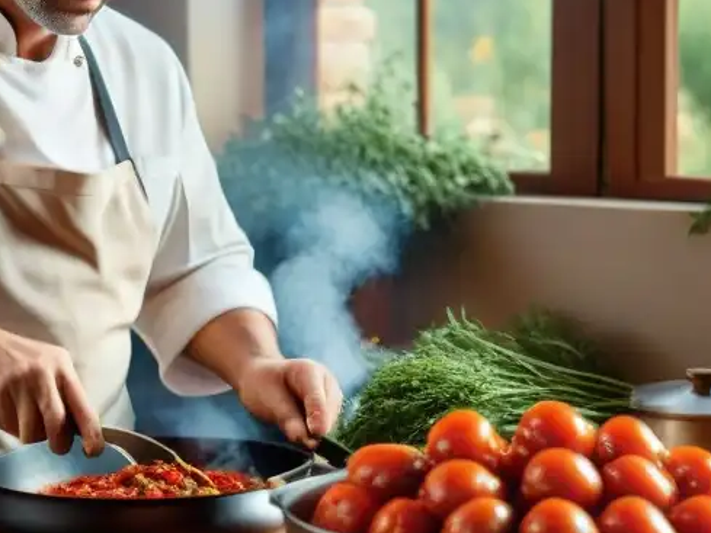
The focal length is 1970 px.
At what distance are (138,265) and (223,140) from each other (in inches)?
51.1

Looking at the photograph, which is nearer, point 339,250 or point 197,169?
point 197,169

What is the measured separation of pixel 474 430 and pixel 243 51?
2127 millimetres

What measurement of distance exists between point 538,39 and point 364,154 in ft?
1.31

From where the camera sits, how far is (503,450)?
1940 mm

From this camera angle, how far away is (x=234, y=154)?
3740 mm

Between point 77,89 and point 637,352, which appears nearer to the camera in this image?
point 77,89

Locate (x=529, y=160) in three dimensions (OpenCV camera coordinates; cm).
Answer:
(33, -20, 370)

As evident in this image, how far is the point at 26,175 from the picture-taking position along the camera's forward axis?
2489 mm

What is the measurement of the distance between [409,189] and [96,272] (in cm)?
109

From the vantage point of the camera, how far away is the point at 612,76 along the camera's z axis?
3.56 metres

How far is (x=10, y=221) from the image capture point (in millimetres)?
2487

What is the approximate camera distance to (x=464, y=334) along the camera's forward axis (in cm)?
328

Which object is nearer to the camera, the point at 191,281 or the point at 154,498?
the point at 154,498

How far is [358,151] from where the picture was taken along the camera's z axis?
3585 millimetres

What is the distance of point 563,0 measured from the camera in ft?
11.8

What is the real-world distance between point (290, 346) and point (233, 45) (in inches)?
27.3

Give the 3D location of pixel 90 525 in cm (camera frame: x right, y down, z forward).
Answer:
(-26, 26, 197)

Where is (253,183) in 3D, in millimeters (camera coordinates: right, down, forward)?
(-188, -153, 3627)

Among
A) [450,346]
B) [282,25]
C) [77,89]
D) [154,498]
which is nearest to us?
[154,498]

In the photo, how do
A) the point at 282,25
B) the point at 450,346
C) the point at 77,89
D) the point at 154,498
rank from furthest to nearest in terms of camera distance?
the point at 282,25, the point at 450,346, the point at 77,89, the point at 154,498

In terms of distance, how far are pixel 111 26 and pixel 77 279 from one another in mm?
386

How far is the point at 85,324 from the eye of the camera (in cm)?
258
